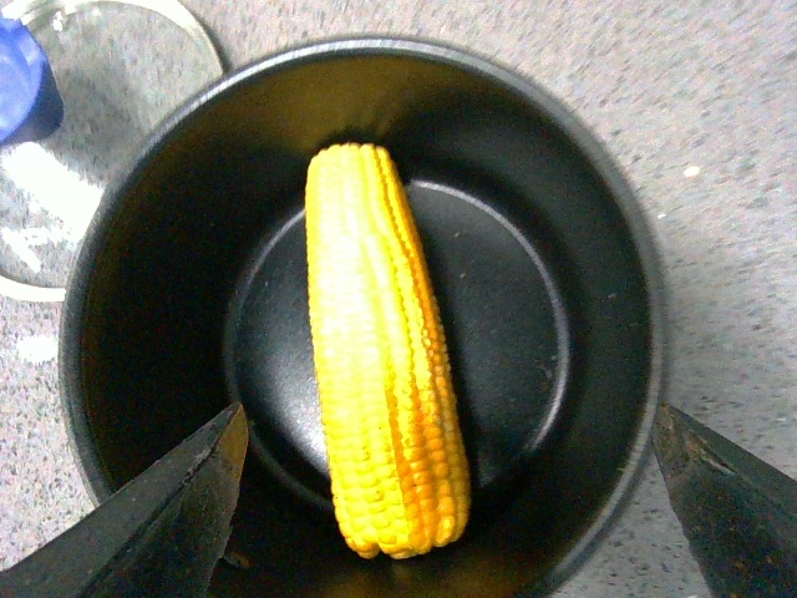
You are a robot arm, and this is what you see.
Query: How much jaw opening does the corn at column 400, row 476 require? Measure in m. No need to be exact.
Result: approx. 0.05 m
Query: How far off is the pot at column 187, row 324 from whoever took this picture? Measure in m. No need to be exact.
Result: approx. 0.20 m
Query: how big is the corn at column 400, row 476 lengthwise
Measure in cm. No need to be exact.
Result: approx. 15 cm
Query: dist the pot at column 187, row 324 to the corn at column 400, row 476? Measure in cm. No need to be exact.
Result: approx. 11 cm
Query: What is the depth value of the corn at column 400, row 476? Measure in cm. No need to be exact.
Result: approx. 17 cm
